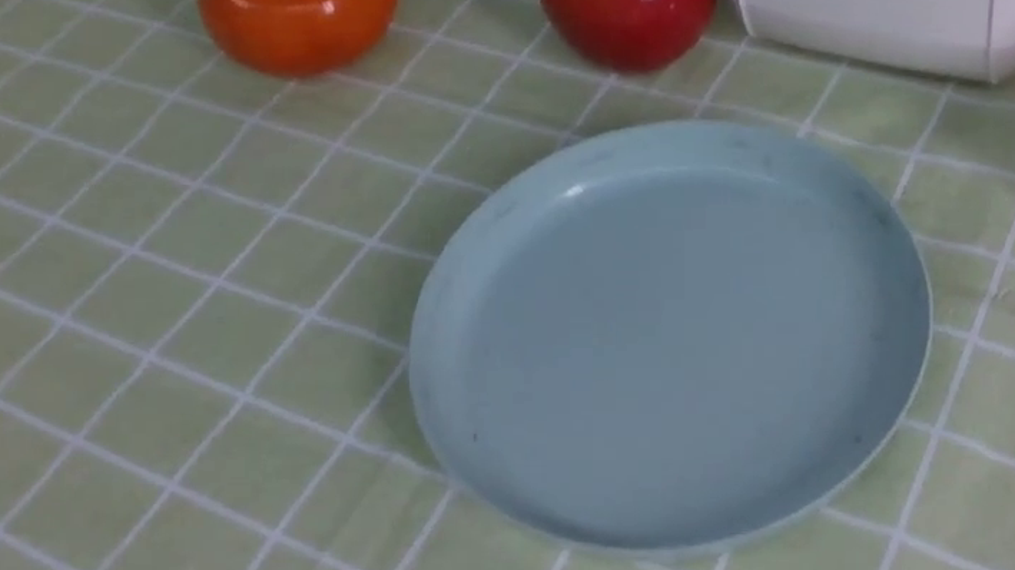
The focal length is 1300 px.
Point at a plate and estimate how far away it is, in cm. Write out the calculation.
Pixel: (673, 321)
Endpoints: (411, 337), (929, 337)
Size in pixels = 929 - 411 = 518 px
Actual size ≈ 18.5 cm
Depth = focal length * actual size / size in pixels = 1300 * 18.5 / 518 = 46.4 cm
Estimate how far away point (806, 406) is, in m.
0.44
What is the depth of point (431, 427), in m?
0.44
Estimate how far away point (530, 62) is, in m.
0.60
